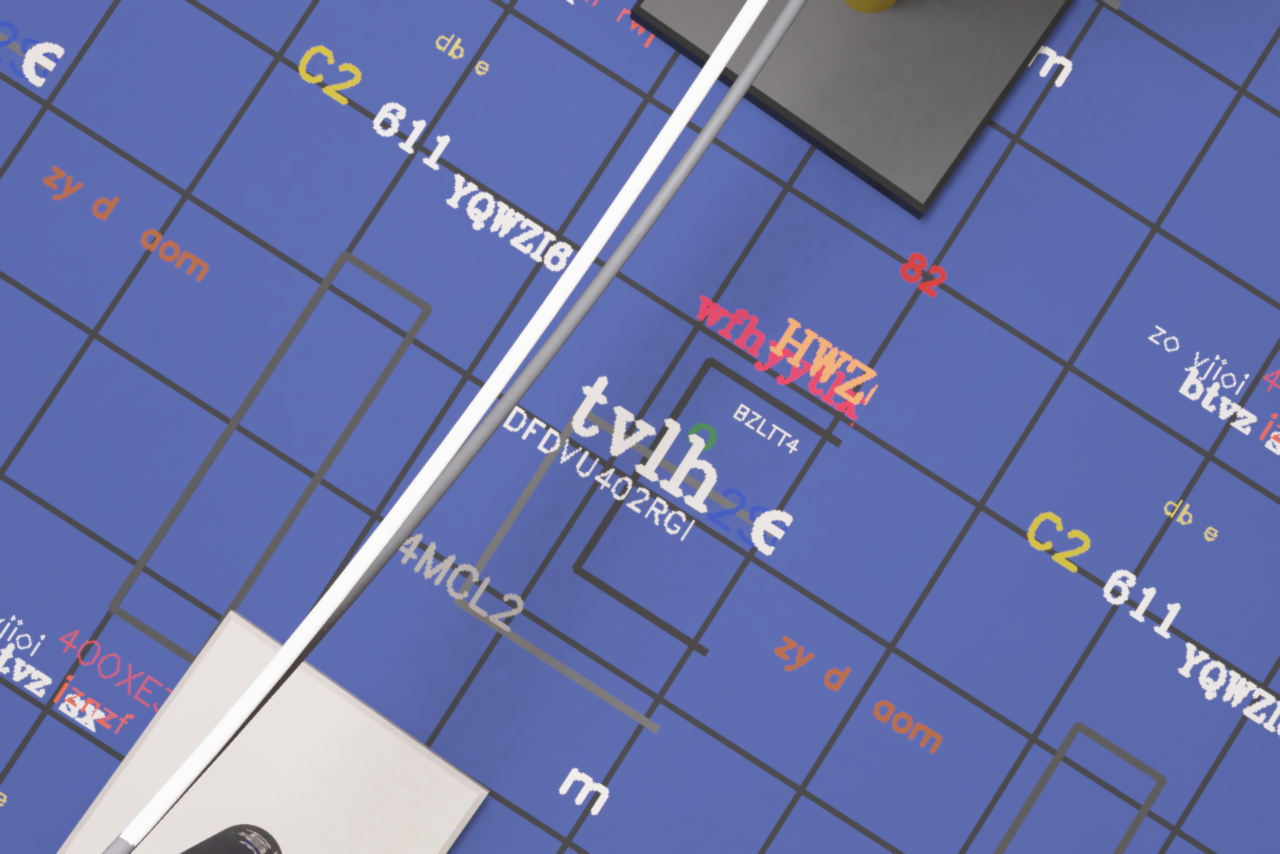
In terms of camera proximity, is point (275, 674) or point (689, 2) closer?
point (275, 674)

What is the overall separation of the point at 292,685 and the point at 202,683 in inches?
1.03

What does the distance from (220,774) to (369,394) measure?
120 millimetres

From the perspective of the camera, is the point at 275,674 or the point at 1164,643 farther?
the point at 1164,643

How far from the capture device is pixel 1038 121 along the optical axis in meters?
0.809

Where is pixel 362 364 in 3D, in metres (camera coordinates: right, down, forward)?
(-0.083, -0.019, 0.798)

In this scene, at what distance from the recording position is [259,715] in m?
0.773

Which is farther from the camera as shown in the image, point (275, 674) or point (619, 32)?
point (619, 32)

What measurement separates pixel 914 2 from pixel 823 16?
0.028 metres

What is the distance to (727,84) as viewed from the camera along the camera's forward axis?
803mm

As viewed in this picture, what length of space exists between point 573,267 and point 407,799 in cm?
29.7

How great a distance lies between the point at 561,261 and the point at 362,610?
0.395 feet

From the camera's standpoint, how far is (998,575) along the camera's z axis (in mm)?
797

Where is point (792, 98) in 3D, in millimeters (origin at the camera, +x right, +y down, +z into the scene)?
(45, -98, 792)

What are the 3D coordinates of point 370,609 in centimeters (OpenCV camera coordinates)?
(-8.0, 5.4, 79.2)

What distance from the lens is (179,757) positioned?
0.772 meters

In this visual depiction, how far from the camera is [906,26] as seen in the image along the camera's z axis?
795mm

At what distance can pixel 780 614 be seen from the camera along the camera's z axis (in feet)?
2.607

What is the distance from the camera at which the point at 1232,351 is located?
805mm

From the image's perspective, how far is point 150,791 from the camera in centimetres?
77.1

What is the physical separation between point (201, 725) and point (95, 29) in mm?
212
